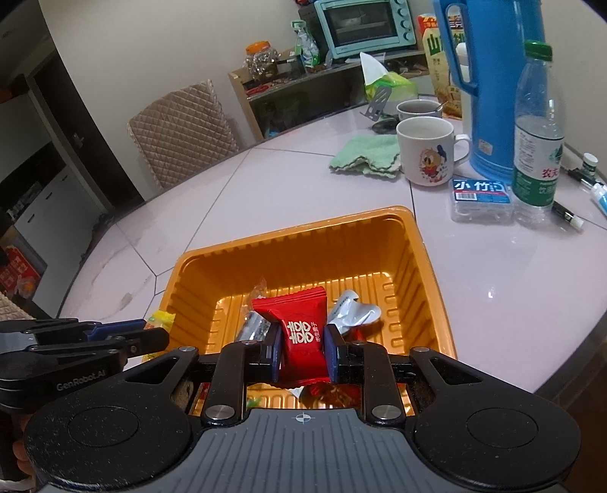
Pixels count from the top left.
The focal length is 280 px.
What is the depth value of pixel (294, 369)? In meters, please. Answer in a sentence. In this image, the depth of pixel (294, 369) is roughly 0.126 metres.
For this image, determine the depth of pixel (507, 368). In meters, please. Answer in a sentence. Measured from the camera, pixel (507, 368) is 0.196 metres away.
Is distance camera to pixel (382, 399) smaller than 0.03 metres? no
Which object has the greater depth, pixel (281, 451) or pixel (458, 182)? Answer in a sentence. Of pixel (281, 451) and pixel (458, 182), the one sitting further away is pixel (458, 182).
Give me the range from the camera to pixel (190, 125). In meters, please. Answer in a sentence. The distance between the lens and pixel (190, 125) is 1.089 metres.
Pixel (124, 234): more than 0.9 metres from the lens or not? no
